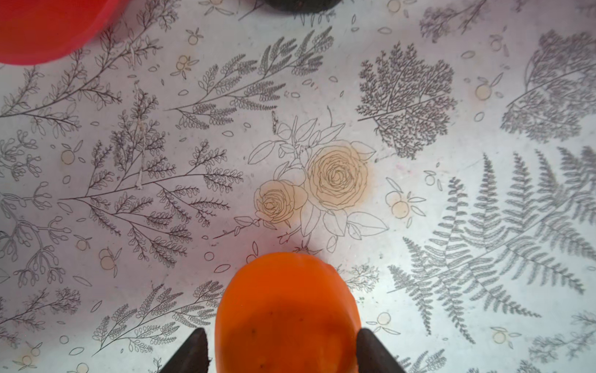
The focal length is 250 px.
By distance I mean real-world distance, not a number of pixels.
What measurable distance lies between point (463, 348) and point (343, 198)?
4.67 inches

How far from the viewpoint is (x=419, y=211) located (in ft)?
0.52

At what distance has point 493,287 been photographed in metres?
0.16

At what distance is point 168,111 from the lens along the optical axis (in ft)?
0.50

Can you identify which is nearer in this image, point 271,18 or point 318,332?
point 318,332

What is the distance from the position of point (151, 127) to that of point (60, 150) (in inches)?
2.45

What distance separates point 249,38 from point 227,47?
14 mm

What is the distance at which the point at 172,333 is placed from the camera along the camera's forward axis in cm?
15.4

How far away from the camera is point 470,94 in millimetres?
157

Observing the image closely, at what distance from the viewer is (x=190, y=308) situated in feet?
0.51

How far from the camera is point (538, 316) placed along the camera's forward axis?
0.520ft

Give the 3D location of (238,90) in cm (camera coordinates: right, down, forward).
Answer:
(-3.8, -5.5, 15.3)

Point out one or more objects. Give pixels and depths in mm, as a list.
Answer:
- orange (284, 332): 91 mm

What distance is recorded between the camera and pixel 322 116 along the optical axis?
6.09 inches

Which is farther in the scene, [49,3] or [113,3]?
[49,3]

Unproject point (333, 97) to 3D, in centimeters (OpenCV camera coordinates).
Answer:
(2.1, -5.1, 15.5)

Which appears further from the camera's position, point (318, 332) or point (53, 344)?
point (53, 344)

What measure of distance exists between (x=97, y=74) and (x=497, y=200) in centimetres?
26.1
